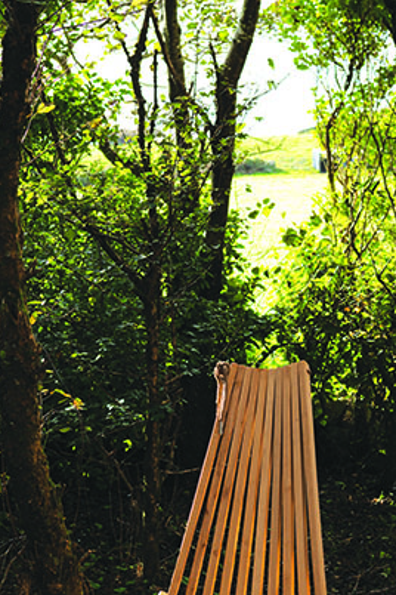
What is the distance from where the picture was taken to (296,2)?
6.39 m

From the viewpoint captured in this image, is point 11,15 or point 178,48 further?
point 178,48

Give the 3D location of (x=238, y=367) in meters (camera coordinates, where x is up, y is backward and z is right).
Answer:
(-0.25, -3.71, 0.14)

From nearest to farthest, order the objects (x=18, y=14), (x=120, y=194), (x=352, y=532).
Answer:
(x=18, y=14) < (x=120, y=194) < (x=352, y=532)

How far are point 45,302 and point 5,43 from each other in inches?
69.1

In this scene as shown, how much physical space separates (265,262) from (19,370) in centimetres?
356

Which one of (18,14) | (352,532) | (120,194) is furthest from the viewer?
(352,532)

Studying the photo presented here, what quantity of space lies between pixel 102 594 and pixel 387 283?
232cm

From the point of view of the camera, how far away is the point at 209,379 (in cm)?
616

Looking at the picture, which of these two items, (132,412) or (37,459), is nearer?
(37,459)

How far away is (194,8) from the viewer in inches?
261

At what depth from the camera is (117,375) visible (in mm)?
4933

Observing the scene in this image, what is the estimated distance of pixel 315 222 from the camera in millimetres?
6350

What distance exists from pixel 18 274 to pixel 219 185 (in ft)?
9.55

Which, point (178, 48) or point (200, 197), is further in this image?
point (178, 48)

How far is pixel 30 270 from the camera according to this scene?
4.90m

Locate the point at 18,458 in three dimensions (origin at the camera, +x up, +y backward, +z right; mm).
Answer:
(-522, -3422, -583)

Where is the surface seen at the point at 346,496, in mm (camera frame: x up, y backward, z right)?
(-1206, -6313, 902)

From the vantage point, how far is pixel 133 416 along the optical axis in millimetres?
4740

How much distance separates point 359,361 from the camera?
610cm

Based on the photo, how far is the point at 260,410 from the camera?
366 centimetres

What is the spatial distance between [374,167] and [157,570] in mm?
2854

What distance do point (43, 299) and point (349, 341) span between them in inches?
78.3
